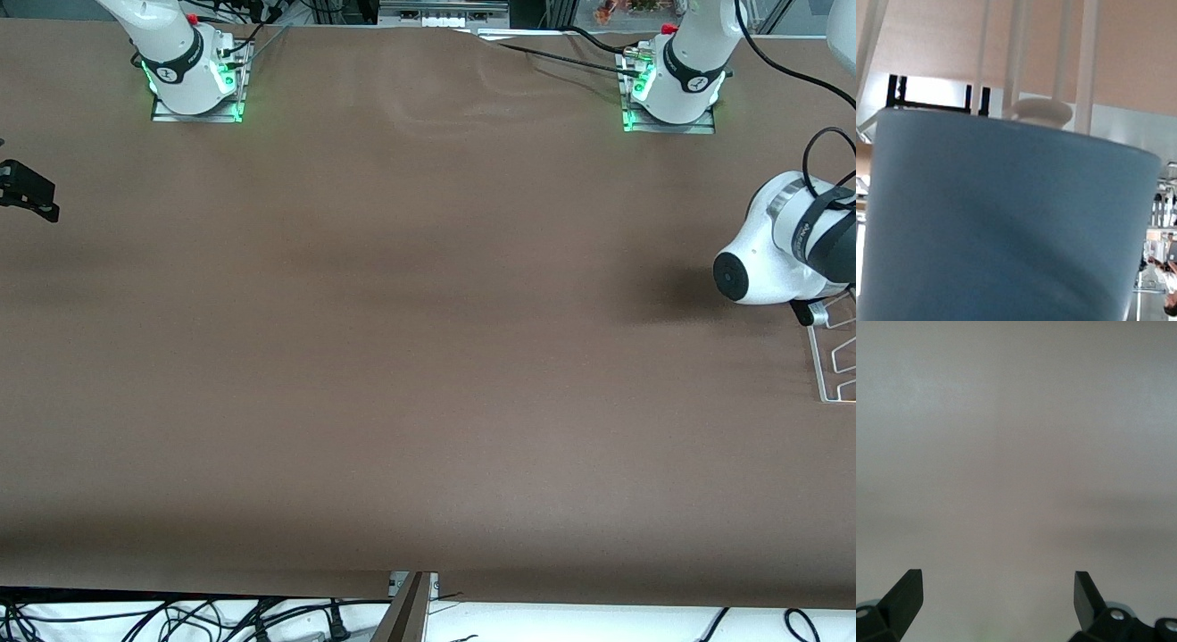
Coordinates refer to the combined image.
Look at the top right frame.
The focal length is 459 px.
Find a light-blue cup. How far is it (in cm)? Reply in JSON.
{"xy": [996, 290], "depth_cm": 9.3}
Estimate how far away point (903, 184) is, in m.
0.096
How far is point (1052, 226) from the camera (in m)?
0.092
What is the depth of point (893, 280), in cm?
9.8
